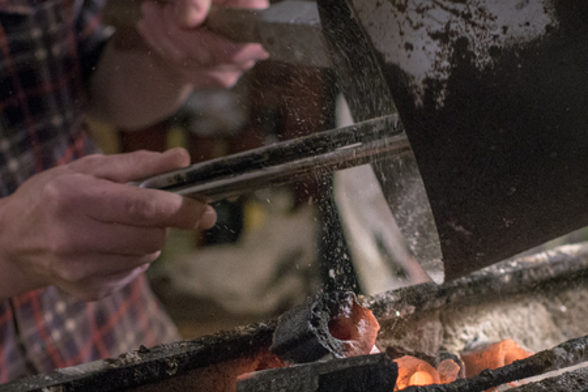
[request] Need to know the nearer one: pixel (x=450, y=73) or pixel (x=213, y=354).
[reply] Looks like pixel (x=450, y=73).
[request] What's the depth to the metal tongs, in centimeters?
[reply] 72.2 cm.
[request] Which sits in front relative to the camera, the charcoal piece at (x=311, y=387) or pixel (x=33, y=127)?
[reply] The charcoal piece at (x=311, y=387) is nearer.
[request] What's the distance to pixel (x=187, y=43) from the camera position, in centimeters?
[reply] Close to 105.3 cm.
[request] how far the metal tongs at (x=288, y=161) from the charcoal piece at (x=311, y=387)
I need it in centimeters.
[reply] Looks like 14.0 cm.
